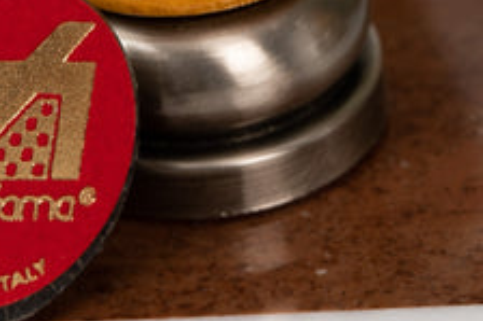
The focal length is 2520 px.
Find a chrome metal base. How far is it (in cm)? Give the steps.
Pixel: (255, 98)
Opposite edges: (128, 203), (367, 16)
Size in pixels = sqrt((367 - 128)^2 + (203 - 16)^2) = 303 px
True size ≈ 2.5 cm
Distance = focal length * true size / size in pixels = 2520 * 2.5 / 303 = 20.8 cm
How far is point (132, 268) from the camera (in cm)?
21.0
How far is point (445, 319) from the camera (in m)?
0.202
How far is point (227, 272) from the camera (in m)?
0.209
